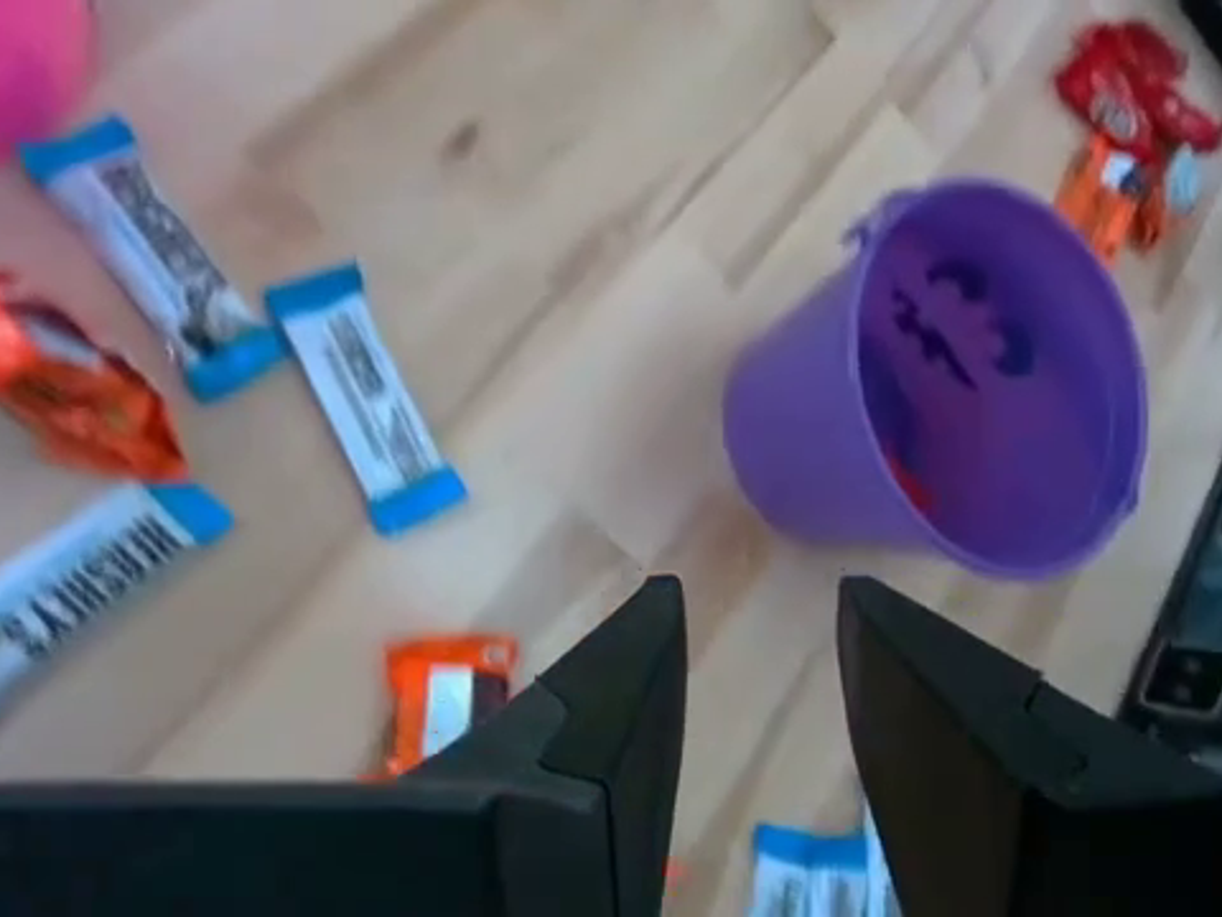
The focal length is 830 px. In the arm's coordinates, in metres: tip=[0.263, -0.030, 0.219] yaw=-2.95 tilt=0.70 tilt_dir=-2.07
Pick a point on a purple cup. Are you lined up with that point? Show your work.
Purple cup: at (950, 383)
Spot straight below the gripper: (434, 607)
Offset right in the image ~ 0.229 m
Offset up in the image ~ 0.105 m
Image right, in the arm's axes = (cos(yaw), sin(yaw)) = (cos(-2.95), sin(-2.95)) = (-0.982, -0.190)
Image up, in the arm's axes = (-sin(yaw), cos(yaw)) = (0.190, -0.982)
Move = offset right * image right + offset up * image up = 0.229 * (-0.982, -0.190) + 0.105 * (0.190, -0.982) = (-0.205, -0.147) m
Goal = tip + move = (0.263, -0.030) + (-0.205, -0.147) = (0.058, -0.177) m
Length of the move = sqrt((-0.205)**2 + (-0.147)**2) = 0.252 m
Lined up (within 0.02 m)? 0.252 >= 0.02, so no
